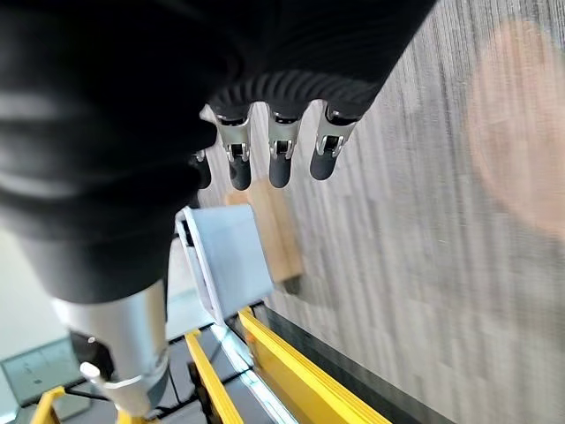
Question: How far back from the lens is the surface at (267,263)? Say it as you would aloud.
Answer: one thousand one hundred thirteen millimetres

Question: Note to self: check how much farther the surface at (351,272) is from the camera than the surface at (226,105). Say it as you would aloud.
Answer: eight hundred eleven millimetres

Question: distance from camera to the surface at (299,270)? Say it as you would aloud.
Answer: one thousand one hundred eighty-one millimetres

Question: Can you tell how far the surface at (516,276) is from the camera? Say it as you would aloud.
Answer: five hundred sixteen millimetres

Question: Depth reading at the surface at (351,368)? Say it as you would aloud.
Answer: one thousand sixty-two millimetres

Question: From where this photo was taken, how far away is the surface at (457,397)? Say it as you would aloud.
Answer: six hundred ninety-three millimetres

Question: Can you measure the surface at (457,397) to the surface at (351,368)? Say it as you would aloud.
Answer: four hundred seventeen millimetres

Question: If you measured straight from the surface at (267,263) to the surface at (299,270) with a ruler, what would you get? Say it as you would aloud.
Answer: one hundred fifty-nine millimetres

